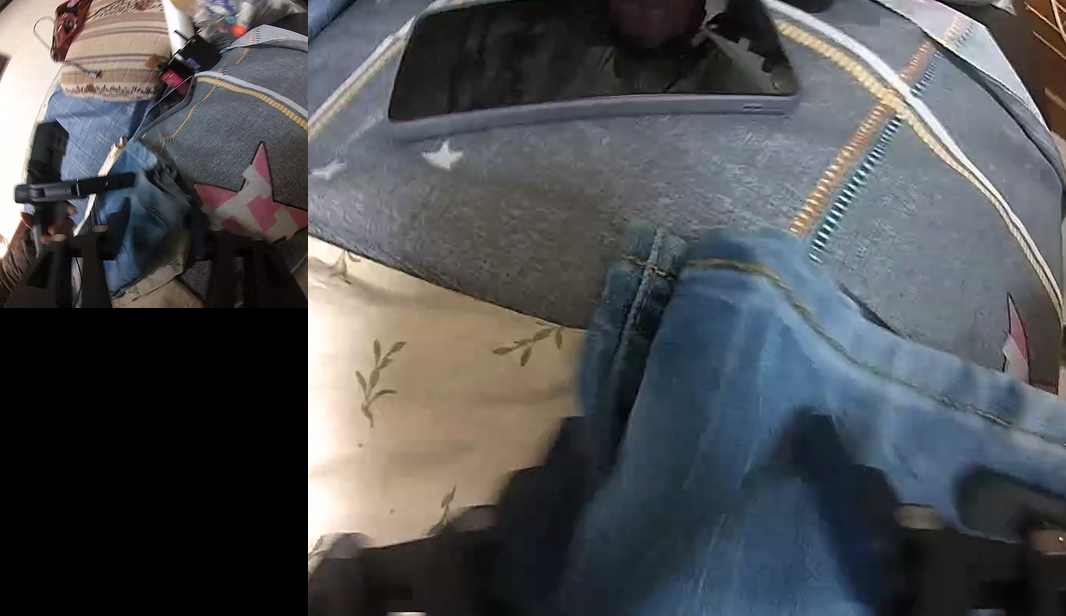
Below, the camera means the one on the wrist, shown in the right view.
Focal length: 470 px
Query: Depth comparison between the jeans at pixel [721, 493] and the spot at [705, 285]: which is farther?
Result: The spot at [705, 285]
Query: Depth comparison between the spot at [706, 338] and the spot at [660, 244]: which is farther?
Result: The spot at [660, 244]
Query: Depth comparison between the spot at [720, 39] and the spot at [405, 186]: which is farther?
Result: The spot at [720, 39]
